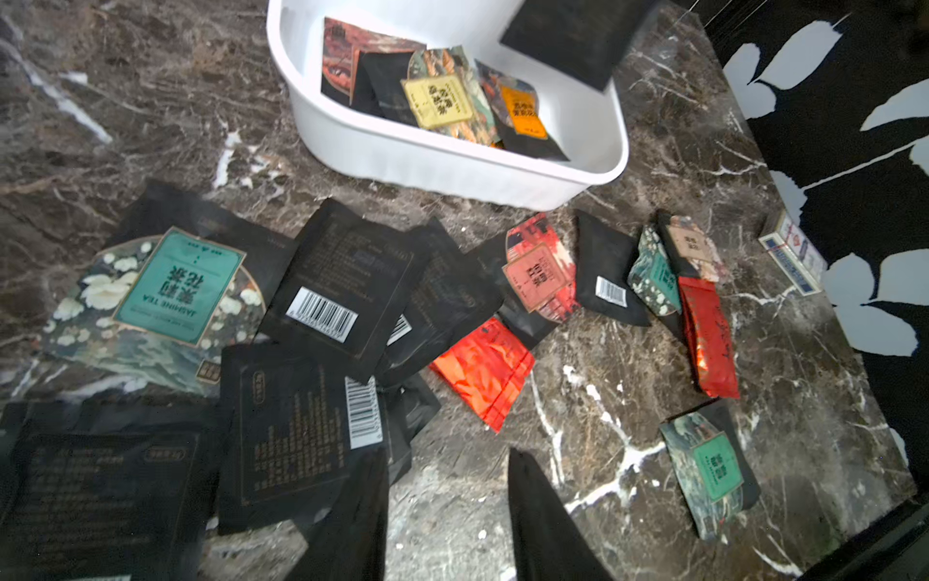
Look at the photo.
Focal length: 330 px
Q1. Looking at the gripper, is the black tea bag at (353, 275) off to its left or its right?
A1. left

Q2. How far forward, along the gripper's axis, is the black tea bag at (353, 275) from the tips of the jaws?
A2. 109 mm

